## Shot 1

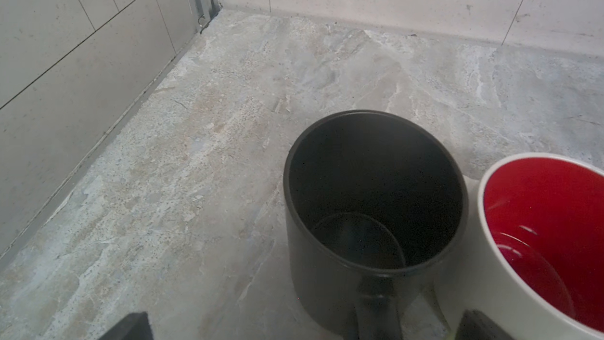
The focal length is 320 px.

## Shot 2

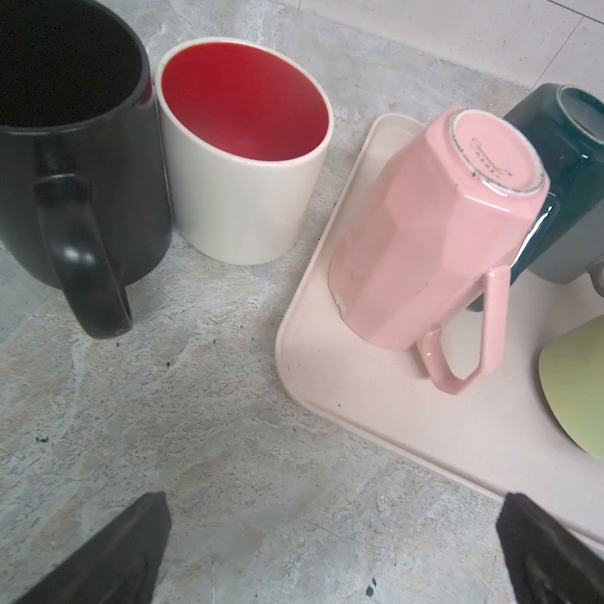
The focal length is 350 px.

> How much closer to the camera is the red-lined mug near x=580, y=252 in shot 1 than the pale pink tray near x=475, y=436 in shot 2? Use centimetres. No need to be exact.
4 centimeters
